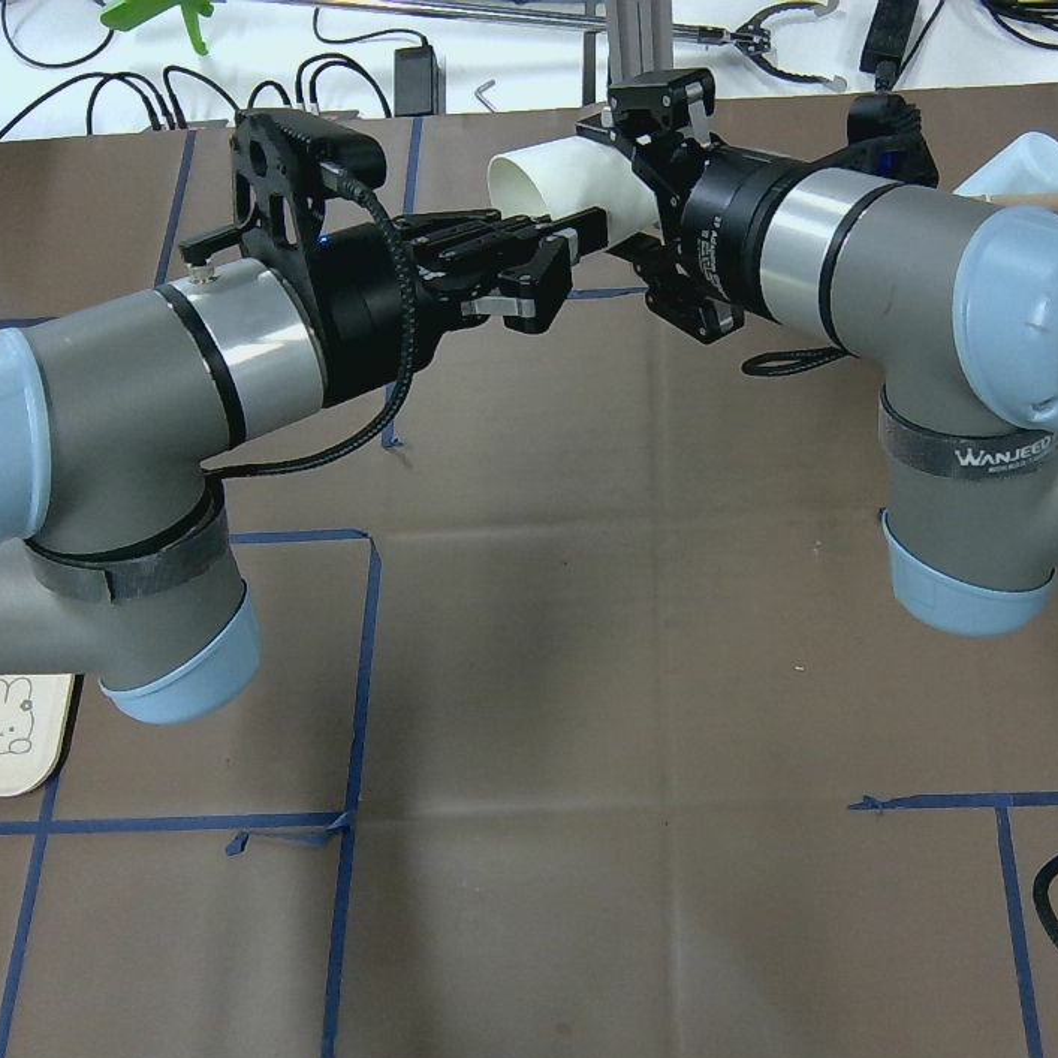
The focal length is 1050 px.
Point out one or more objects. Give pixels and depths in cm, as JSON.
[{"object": "black power adapter", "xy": [419, 74], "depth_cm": 121.7}]
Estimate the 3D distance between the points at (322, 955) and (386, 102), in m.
0.895
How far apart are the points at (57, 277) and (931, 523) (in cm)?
94.4
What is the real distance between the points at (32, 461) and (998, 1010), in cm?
67.5
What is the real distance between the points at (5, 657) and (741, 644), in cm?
51.7
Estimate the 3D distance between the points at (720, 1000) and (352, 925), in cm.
27.2
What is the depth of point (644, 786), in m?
0.797
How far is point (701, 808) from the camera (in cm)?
78.5
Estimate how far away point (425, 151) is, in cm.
107.7
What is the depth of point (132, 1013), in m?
0.747
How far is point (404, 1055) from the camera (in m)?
0.724
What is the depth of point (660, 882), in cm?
76.7
